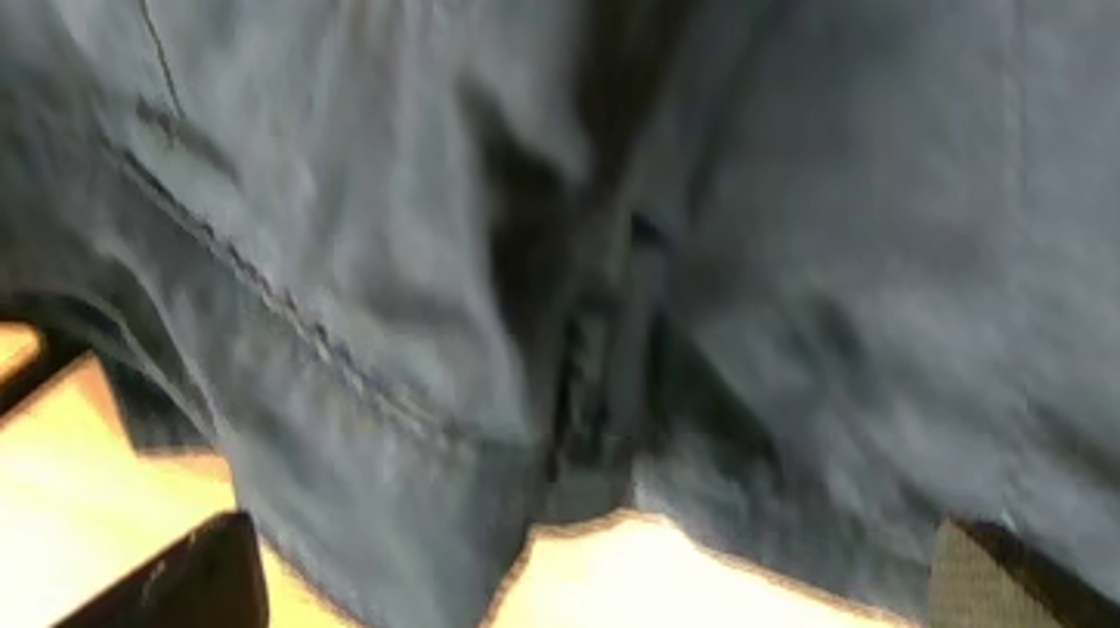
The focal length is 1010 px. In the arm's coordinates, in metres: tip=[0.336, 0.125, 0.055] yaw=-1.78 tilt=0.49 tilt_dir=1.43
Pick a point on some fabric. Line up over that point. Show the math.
Fabric: at (737, 116)
Going straight down, the gripper lands at: (827, 269)
Offset right in the image ≈ -0.015 m
Offset up in the image ≈ 0.020 m
Image right, in the arm's axes = (cos(yaw), sin(yaw)) = (cos(-1.78), sin(-1.78)) = (-0.208, -0.978)
Image up, in the arm's axes = (-sin(yaw), cos(yaw)) = (0.978, -0.208)
Move = offset right × image right + offset up × image up = -0.015 × (-0.208, -0.978) + 0.020 × (0.978, -0.208) = (0.023, 0.011) m
New position = tip + move = (0.336, 0.125) + (0.023, 0.011) = (0.359, 0.136) m
Length of the move = √(0.023² + 0.011²) = 0.025 m
Lined up before moving (within 0.02 m)? 0.025 ≥ 0.02, so no
